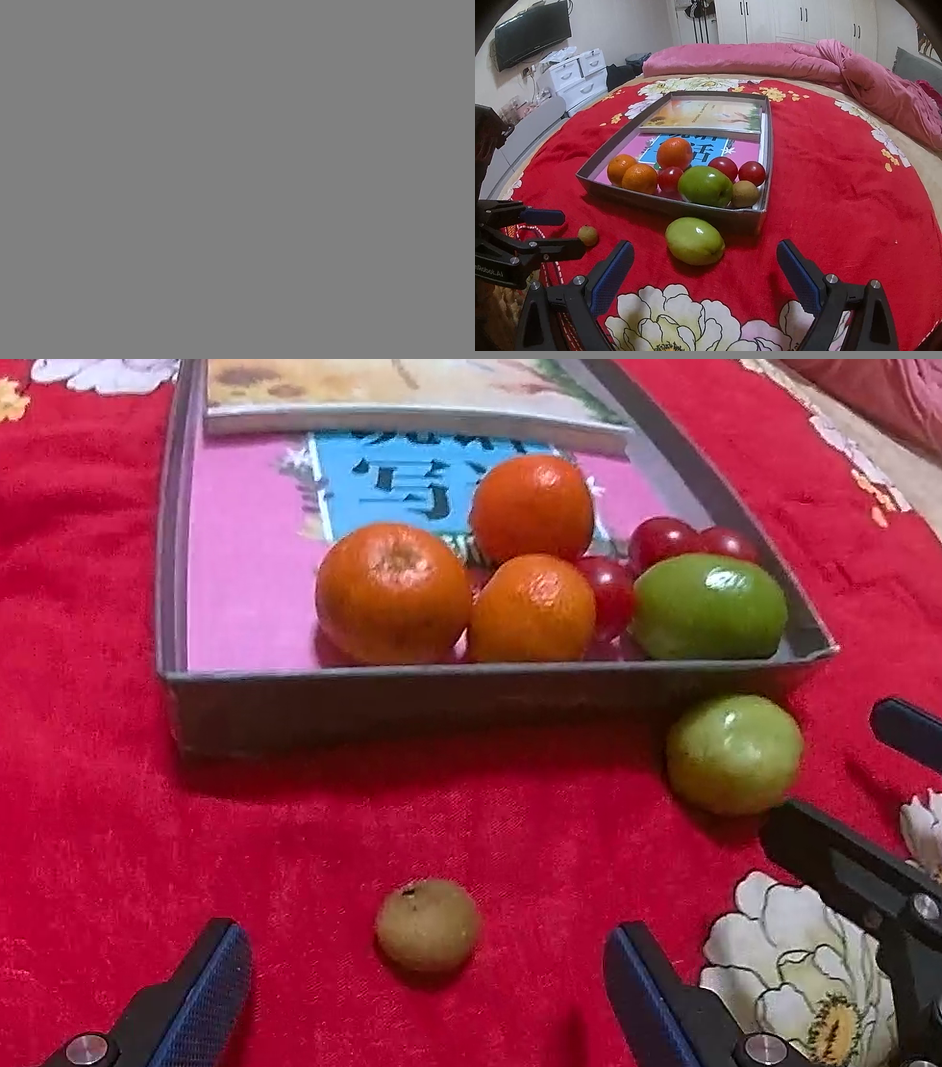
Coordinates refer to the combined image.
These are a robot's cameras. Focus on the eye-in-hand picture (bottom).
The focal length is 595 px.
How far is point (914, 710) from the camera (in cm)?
16.5
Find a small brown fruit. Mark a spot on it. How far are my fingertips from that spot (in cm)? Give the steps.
Where the fingertips would meet: at (432, 927), depth ≈ 13.1 cm
Small brown fruit: at (427, 924), depth ≈ 12.9 cm
Ahead = object depth − fingertip depth = 12.9 − 13.1 = -0.2 cm
Right of the fingertips ≈ -0.1 cm
Down from the fingertips ≈ -0.1 cm
Straight-line distance = √(ahead² + right² + down²) = √((-0.2)² + (-0.1)² + (-0.1)²) = 0.2 cm
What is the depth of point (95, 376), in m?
0.20
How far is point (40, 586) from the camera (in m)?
0.16
